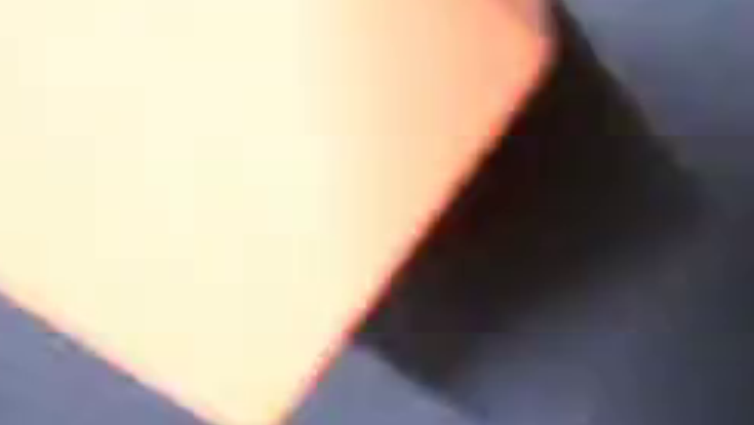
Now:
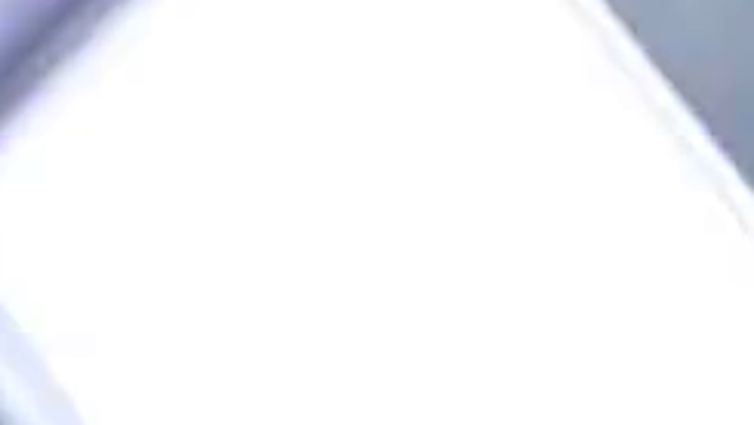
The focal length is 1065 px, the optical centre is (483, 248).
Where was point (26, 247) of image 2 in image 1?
out of view
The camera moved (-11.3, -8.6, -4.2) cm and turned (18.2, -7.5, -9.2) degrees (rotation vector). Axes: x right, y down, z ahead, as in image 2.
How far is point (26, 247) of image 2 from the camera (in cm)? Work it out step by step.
Same point in image 1: out of view, so can't triangulate
Depth ≈ 15.9 cm
